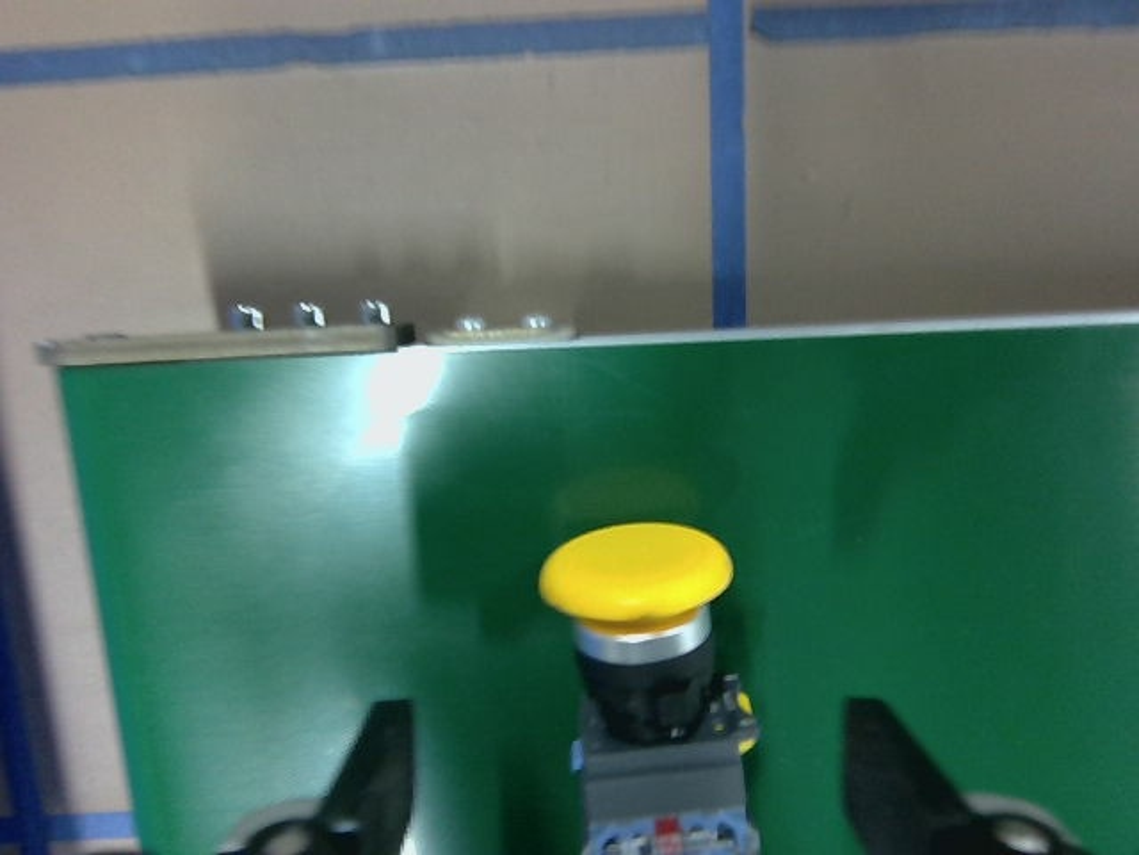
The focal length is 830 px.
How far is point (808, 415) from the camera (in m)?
0.185
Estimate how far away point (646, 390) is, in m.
0.183
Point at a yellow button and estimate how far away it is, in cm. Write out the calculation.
Location: (634, 578)
Edge pixels: (540, 578), (730, 578)
Apparent size = 730 - 540 = 190 px
Real size ≈ 4.2 cm
Distance from the camera = focal length * real size / apparent size = 830 * 4.2 / 190 = 18.3 cm
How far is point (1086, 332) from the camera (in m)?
0.181
